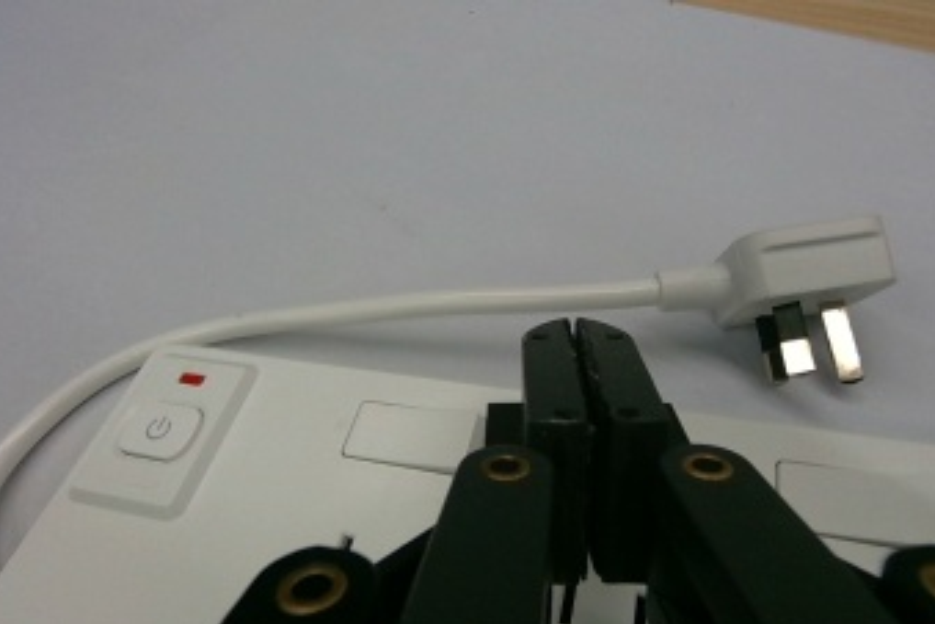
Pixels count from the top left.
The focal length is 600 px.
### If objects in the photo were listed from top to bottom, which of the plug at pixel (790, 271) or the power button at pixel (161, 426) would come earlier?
the plug

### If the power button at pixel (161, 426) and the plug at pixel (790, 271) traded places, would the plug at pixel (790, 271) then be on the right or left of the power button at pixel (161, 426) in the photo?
left

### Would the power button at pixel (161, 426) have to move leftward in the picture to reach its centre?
no

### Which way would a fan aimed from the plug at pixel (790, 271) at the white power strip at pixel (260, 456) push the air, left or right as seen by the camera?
left

